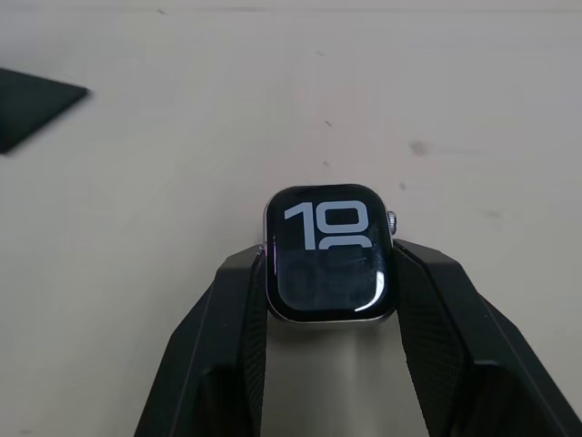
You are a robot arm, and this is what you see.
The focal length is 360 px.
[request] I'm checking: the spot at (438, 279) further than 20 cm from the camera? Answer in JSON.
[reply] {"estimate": false}
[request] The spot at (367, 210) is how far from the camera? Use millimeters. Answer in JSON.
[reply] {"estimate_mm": 101}
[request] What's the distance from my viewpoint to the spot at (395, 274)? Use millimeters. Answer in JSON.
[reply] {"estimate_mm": 93}
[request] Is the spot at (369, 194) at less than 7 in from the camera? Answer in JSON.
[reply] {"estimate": true}
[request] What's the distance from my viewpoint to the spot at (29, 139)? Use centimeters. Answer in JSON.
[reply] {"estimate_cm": 17.6}
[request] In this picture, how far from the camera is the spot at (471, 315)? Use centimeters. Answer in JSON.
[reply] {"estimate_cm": 6.3}
